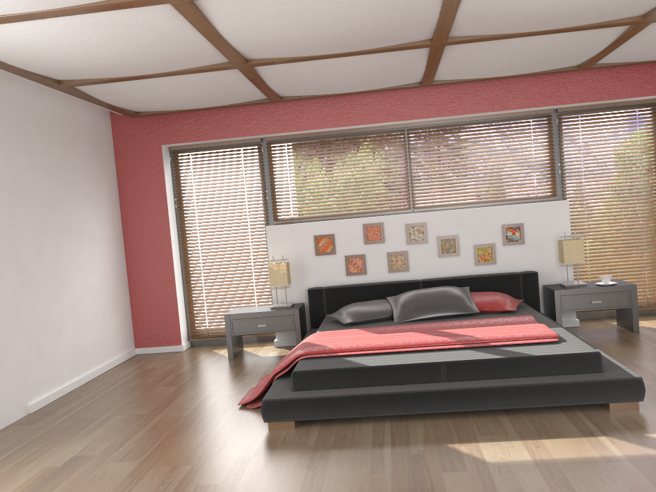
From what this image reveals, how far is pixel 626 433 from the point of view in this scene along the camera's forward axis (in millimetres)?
3113

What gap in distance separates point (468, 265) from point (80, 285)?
11.6ft

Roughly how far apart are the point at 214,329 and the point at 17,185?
254 cm

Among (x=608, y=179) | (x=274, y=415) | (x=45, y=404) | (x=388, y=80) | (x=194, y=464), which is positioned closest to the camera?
(x=194, y=464)

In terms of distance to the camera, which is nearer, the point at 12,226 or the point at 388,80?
the point at 12,226

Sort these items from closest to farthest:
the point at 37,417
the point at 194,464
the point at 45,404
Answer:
the point at 194,464, the point at 37,417, the point at 45,404

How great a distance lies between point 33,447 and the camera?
3.72 meters

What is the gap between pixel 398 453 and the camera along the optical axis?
3.13 meters

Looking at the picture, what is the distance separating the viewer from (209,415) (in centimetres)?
404

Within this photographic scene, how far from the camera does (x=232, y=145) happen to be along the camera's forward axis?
251 inches

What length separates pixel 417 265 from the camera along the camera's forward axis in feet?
19.5

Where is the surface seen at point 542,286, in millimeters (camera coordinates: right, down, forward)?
(2038, 387, 5837)

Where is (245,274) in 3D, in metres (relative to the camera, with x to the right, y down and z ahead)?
(-0.85, 0.29, 6.38)

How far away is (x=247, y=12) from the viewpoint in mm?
3326

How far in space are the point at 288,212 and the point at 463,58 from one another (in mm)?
2400

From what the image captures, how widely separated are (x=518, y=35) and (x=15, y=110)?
3689 mm

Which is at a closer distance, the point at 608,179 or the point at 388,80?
the point at 388,80

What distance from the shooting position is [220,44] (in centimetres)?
388

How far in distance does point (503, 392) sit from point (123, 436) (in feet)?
7.56

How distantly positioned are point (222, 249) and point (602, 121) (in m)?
4.00

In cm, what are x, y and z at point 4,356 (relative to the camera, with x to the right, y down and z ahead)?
(-223, 76, 426)

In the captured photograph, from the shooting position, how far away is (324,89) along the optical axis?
5.36m

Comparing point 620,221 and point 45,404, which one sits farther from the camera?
point 620,221
